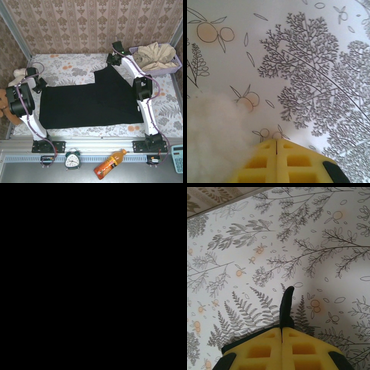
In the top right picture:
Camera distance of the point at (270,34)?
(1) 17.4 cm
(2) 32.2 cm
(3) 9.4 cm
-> 3
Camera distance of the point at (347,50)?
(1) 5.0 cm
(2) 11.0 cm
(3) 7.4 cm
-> 2
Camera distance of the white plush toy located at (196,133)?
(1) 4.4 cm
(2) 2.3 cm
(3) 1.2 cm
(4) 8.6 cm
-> 4
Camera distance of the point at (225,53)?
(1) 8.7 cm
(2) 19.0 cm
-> 1
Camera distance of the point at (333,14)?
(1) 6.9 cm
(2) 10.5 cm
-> 2
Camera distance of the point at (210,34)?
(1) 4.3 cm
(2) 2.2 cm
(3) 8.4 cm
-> 3
